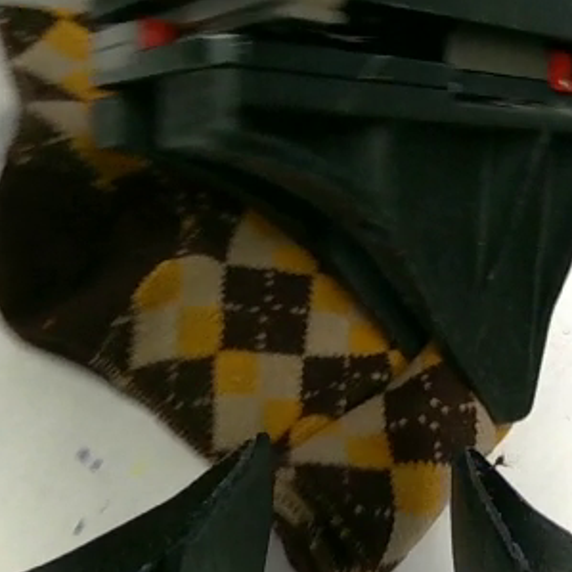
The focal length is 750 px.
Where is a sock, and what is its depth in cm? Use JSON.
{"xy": [132, 270], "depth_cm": 18.8}
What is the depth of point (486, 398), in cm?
18.8
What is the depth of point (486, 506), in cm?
10.7
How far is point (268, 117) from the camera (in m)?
0.120
